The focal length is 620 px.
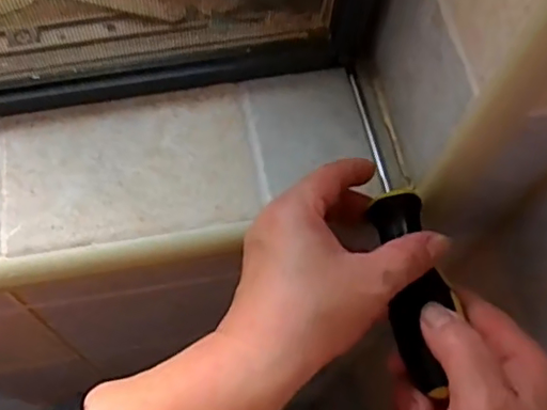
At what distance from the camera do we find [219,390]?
0.245 meters

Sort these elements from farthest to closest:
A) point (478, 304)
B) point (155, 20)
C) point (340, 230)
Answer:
point (155, 20)
point (340, 230)
point (478, 304)

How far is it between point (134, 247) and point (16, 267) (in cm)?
6.4

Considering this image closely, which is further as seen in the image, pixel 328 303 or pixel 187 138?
pixel 187 138

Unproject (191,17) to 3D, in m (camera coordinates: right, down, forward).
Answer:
(-0.054, -0.121, 0.405)

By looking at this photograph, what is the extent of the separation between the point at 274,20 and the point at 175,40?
64 millimetres

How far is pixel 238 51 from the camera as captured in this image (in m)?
0.383

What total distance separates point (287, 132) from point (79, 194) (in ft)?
0.417

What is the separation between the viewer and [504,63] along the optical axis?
251 millimetres

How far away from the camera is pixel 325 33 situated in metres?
0.384

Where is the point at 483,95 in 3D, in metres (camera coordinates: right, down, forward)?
(0.087, -0.045, 0.272)

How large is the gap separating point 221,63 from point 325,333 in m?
0.193

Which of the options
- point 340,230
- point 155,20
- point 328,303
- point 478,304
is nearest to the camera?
point 328,303

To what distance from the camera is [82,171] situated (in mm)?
355

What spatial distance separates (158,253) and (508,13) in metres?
0.208

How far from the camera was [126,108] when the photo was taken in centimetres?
37.8

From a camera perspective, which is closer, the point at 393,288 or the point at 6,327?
the point at 393,288

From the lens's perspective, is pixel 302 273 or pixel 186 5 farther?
pixel 186 5

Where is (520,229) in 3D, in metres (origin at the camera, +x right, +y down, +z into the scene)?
(0.142, 0.014, 0.376)

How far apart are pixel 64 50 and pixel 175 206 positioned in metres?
0.119

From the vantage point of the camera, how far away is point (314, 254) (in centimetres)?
27.2

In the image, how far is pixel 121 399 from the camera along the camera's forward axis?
0.814 feet

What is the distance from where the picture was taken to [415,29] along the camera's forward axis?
331 mm
